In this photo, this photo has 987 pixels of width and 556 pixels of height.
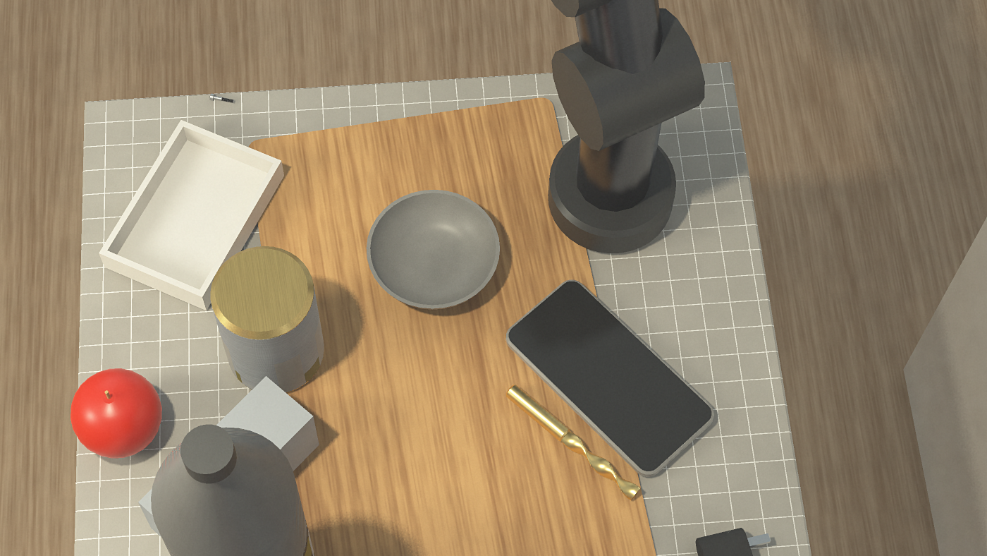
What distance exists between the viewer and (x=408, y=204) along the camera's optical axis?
1420 millimetres

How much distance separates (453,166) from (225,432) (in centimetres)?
48.5

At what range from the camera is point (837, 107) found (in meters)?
2.350

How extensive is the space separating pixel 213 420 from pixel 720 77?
50.7 centimetres

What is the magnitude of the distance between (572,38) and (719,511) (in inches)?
45.95

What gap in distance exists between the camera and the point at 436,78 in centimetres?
236.2

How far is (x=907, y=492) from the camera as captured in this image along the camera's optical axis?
2.117 m

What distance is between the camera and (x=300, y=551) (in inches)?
45.01

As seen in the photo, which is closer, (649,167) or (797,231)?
(649,167)

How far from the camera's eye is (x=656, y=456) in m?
1.343

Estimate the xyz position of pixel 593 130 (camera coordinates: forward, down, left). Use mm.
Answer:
(1270, -104, -71)

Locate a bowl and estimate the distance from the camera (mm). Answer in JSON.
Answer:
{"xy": [433, 249], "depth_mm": 1422}

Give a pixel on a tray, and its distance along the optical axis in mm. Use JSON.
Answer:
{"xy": [192, 213], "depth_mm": 1434}

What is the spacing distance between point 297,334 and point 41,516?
0.919 metres

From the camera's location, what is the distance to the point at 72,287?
222.2cm

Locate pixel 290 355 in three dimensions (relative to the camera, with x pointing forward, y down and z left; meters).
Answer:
(1.312, 0.056, 0.148)

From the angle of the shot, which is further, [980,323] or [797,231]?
[797,231]

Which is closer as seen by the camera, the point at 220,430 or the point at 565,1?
the point at 220,430

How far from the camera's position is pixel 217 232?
1.427 m
